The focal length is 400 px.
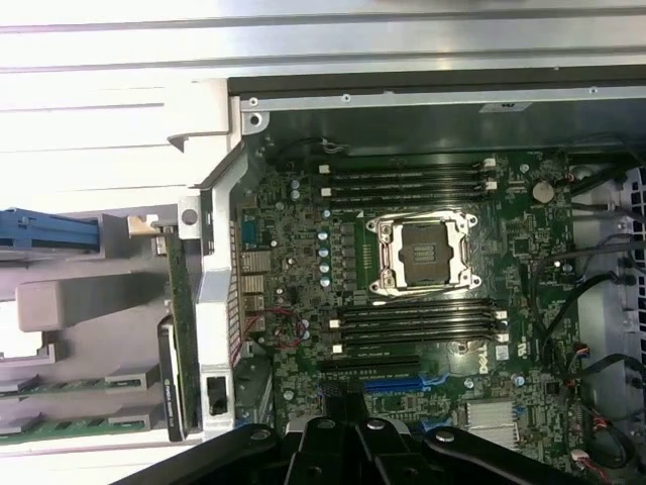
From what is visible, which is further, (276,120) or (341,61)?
(341,61)

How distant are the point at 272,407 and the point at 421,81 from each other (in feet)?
0.90

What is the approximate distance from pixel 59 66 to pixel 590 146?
503 mm

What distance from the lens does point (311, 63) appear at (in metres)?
0.38

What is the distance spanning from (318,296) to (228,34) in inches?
10.46

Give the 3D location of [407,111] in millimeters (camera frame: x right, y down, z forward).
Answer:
(49, -77, 226)

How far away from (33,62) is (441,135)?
0.39 meters

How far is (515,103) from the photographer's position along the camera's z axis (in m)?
0.22

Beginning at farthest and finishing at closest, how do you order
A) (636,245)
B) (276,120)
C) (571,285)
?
(571,285) → (636,245) → (276,120)

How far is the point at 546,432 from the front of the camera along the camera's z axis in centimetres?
36.3

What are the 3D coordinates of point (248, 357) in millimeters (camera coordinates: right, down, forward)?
(-62, 93, 336)

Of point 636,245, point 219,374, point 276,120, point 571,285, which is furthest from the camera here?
point 571,285

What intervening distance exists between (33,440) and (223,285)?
28.1 centimetres

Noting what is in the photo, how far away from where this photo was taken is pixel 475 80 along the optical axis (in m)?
0.21

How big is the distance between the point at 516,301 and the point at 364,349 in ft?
0.48

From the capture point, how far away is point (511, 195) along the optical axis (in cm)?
36.6

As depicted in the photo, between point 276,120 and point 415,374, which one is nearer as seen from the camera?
point 276,120

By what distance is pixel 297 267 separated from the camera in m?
0.36

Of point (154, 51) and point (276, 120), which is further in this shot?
point (154, 51)

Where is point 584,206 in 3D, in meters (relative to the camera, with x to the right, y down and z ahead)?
(0.251, -0.039, 0.376)

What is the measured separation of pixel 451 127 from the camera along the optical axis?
275mm

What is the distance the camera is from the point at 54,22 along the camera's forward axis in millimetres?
378

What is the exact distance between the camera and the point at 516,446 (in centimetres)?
35.6
